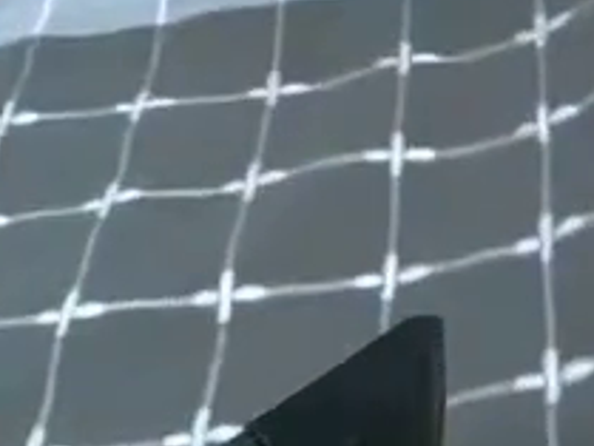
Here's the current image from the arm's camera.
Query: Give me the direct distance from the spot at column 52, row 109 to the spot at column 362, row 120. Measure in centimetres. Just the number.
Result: 9.3
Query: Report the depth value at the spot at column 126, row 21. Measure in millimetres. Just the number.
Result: 294
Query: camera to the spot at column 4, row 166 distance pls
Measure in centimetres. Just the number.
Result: 27.3
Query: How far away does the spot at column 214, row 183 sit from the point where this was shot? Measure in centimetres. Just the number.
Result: 24.2
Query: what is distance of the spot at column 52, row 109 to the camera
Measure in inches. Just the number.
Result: 11.0
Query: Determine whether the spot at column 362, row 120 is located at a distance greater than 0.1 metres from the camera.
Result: yes
